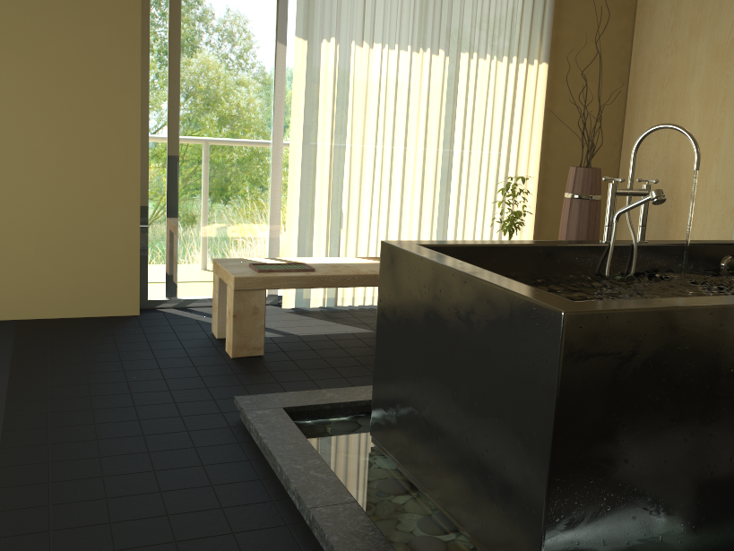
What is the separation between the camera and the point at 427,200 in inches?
199

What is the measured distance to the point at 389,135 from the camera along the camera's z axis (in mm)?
4891

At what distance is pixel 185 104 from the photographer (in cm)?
462

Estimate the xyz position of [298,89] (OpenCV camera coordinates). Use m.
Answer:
(-0.40, -1.09, 4.63)

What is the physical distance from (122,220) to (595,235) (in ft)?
8.93

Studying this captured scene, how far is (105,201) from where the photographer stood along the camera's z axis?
440 centimetres

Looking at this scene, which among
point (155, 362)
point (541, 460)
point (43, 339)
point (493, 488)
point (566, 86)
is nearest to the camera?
point (541, 460)

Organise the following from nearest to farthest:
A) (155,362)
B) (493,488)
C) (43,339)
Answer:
(493,488)
(155,362)
(43,339)

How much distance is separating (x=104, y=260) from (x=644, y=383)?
3.35 metres

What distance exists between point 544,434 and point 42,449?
1753mm

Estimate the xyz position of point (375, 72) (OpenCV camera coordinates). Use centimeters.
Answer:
(5, -123, 479)

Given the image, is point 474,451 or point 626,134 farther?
point 626,134

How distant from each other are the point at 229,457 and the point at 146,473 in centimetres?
28

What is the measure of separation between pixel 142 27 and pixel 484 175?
228cm

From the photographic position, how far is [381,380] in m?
2.74

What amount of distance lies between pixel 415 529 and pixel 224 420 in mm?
1050

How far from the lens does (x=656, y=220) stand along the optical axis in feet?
17.3

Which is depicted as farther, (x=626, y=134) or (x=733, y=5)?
(x=626, y=134)

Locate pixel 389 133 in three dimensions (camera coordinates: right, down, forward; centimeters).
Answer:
(14, -88, 488)

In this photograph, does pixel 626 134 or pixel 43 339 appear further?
pixel 626 134

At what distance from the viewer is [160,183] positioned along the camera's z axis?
465 centimetres

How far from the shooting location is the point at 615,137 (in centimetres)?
556

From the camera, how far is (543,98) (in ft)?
17.2
